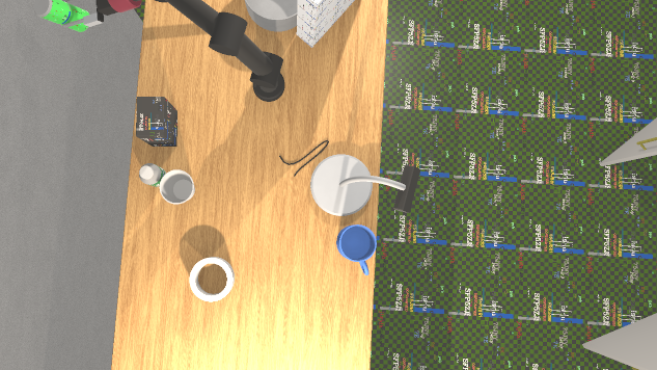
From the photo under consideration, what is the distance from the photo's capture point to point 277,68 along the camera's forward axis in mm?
1371

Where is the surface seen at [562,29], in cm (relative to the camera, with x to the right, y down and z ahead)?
(93.8, -62.6, 256.8)

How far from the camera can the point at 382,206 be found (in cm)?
246.9

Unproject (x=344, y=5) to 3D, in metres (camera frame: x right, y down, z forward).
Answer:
(0.038, -0.437, 1.508)

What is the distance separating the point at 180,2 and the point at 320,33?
0.402 meters

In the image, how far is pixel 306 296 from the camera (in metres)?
1.512

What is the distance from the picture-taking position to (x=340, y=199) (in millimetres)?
1517

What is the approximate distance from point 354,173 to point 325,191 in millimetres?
85

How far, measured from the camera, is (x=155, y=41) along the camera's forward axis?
5.040 feet

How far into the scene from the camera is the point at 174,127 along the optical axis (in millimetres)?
1489

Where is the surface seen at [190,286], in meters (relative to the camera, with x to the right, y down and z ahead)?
(-0.325, 0.239, 1.449)

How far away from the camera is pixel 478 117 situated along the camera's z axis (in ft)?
8.265

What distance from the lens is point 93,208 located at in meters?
1.981

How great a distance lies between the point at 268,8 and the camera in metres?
1.556

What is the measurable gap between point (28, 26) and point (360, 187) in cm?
87.9
